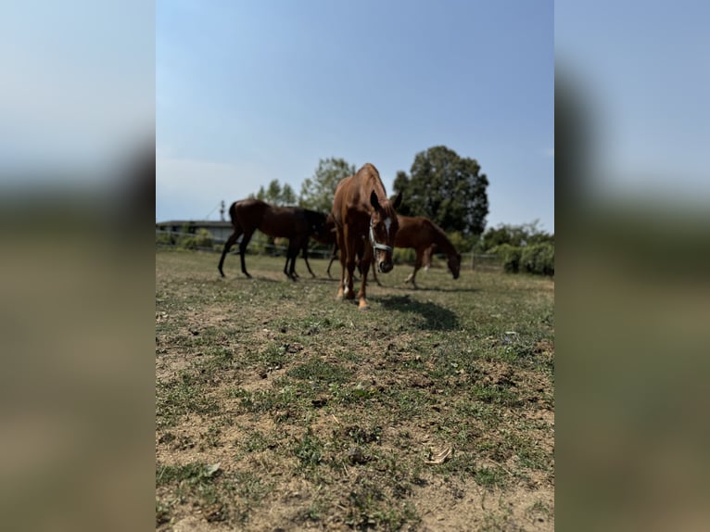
The grazing horse @ [364, 227] has a width of 0.62 m.
